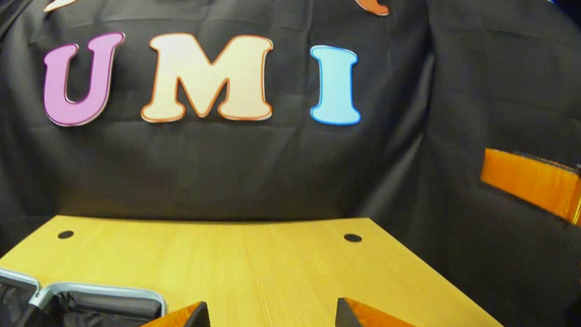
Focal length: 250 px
In this photo, of the light wooden desk at (x=251, y=277) and the open suitcase at (x=88, y=298), the more distant one is the light wooden desk.
The spot at (x=388, y=184) sits 811 millimeters from the camera.
The camera is separated from the spot at (x=338, y=269) by 461 millimeters.
Straight-line distance, the light wooden desk at (x=251, y=277) to the open suitcase at (x=88, y=298): 295 millimeters.
Of the spot at (x=323, y=297) and the spot at (x=252, y=270), the one sitting further away is the spot at (x=252, y=270).
The picture puts the spot at (x=417, y=238) at a depth of 771 millimeters.
The spot at (x=347, y=312) has a depth from the camera of 114 millimeters.
Measured from the camera, the spot at (x=82, y=115) is 483 millimeters away.
